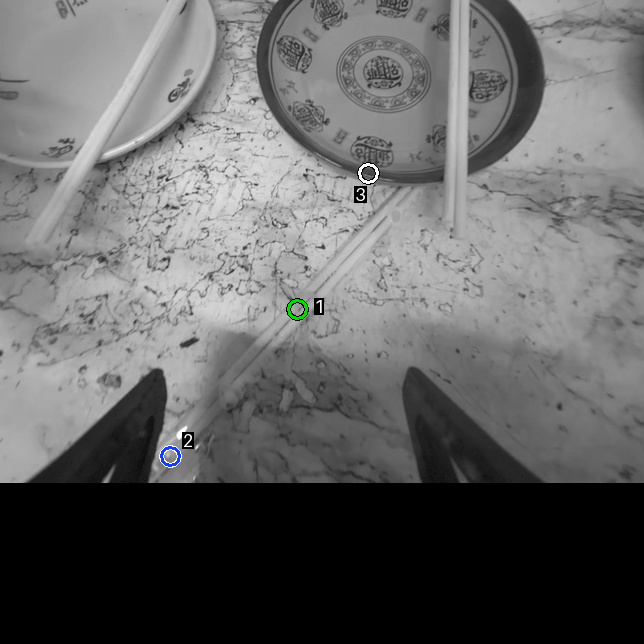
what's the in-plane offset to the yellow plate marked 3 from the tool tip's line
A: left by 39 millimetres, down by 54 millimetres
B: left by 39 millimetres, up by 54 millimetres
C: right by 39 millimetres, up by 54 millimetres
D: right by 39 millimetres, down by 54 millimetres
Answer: C
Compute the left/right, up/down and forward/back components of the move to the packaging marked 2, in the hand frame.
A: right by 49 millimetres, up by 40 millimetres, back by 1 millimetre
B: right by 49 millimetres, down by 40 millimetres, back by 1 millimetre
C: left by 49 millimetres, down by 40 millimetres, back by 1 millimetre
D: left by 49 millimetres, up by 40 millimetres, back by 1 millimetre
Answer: C
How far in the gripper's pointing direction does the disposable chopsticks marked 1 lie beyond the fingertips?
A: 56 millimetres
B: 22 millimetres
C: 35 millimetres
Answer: C
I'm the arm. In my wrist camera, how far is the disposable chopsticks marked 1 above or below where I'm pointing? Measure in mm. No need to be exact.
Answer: Up by 3 millimetres.
